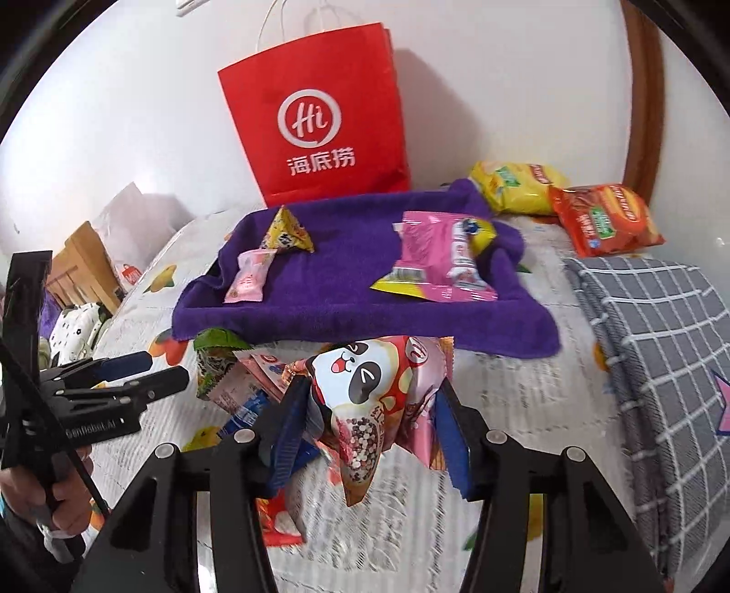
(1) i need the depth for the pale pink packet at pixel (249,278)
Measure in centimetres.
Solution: About 29.2 centimetres
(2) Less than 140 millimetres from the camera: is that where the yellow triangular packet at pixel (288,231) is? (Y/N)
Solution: N
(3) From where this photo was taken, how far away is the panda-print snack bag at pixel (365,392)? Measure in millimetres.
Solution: About 92 millimetres
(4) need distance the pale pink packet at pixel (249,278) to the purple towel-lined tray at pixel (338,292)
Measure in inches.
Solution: About 4.1 inches
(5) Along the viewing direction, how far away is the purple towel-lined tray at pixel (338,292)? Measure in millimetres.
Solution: About 280 millimetres
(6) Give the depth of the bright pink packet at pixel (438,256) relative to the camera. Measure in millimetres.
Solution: About 222 millimetres
